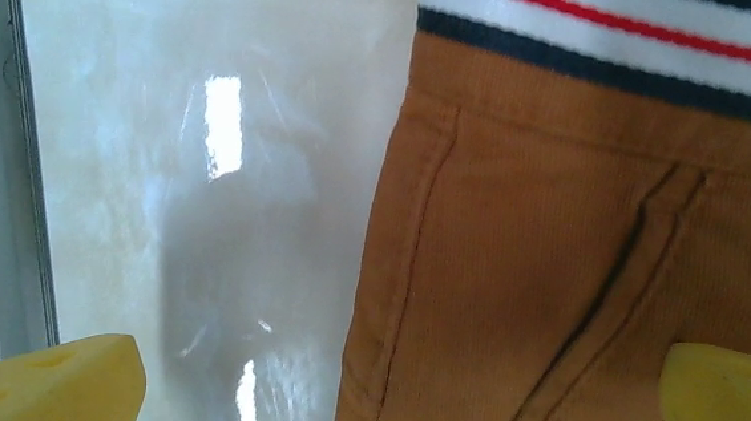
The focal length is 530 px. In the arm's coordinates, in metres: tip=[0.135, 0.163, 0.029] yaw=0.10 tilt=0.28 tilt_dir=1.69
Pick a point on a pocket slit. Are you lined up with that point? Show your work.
Pocket slit: at (620, 276)
Where the gripper would land: (402, 336)
Error right in the picture ~ 0.041 m
Error up in the picture ~ 0.015 m
Picture right, in the arm's axes = (cos(yaw), sin(yaw)) = (cos(0.10), sin(0.10)) = (0.995, 0.100)
Picture up, in the arm's axes = (-sin(yaw), cos(yaw)) = (-0.100, 0.995)
Move = error right * picture right + error up * picture up = 0.041 * (0.995, 0.100) + 0.015 * (-0.100, 0.995) = (0.039, 0.019) m
New position = tip + move = (0.135, 0.163) + (0.039, 0.019) = (0.174, 0.182) m
Length of the move = sqrt(0.039**2 + 0.019**2) = 0.043 m
Lined up (within 0.02 m)? 0.043 >= 0.02, so no
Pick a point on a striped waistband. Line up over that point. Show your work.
Striped waistband: at (620, 11)
Where the gripper would land: (402, 336)
Error right in the picture ~ 0.037 m
Error up in the picture ~ 0.063 m
Picture right, in the arm's axes = (cos(yaw), sin(yaw)) = (cos(0.10), sin(0.10)) = (0.995, 0.100)
Picture up, in the arm's axes = (-sin(yaw), cos(yaw)) = (-0.100, 0.995)
Move = error right * picture right + error up * picture up = 0.037 * (0.995, 0.100) + 0.063 * (-0.100, 0.995) = (0.031, 0.066) m
New position = tip + move = (0.135, 0.163) + (0.031, 0.066) = (0.166, 0.229) m
Length of the move = sqrt(0.031**2 + 0.066**2) = 0.073 m
Already lined up (within 0.02 m)? 0.073 >= 0.02, so no
